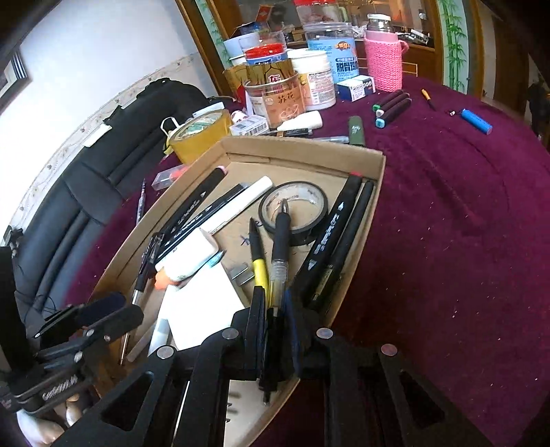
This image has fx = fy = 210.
From the lens, the point at (406, 236) is about 15.2 cm away.
From the lens, the point at (372, 76) is about 31.1 cm away.
The point at (333, 190) lies at roughly 19.1 cm from the camera.
